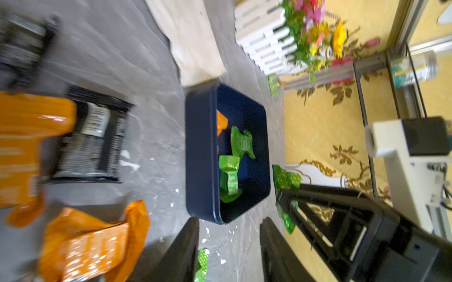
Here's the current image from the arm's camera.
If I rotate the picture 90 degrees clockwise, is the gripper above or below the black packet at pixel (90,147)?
Below

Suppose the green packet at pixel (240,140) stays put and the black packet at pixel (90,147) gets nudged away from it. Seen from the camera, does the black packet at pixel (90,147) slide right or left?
Left

